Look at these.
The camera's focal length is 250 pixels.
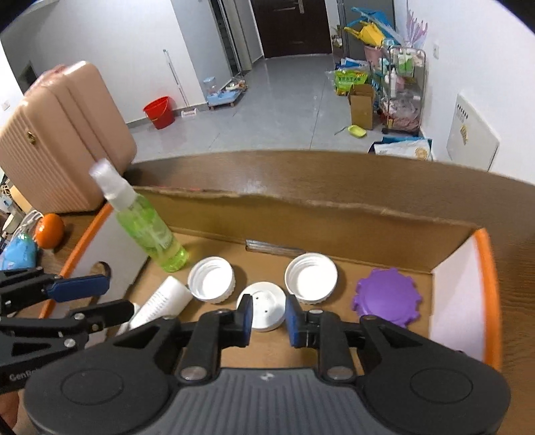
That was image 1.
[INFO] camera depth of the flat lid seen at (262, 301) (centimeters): 19
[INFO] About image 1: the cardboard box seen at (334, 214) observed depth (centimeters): 17
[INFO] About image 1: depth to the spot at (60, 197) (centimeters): 31
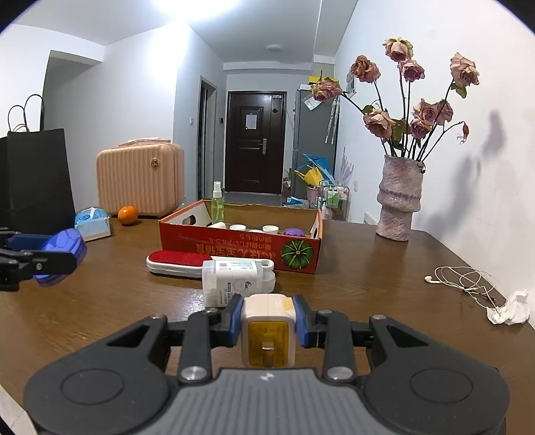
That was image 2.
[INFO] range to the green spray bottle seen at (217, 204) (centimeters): 64
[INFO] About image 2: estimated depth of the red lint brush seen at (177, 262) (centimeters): 41
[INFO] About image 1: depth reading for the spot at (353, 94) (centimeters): 155
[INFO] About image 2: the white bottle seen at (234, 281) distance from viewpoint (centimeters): 32
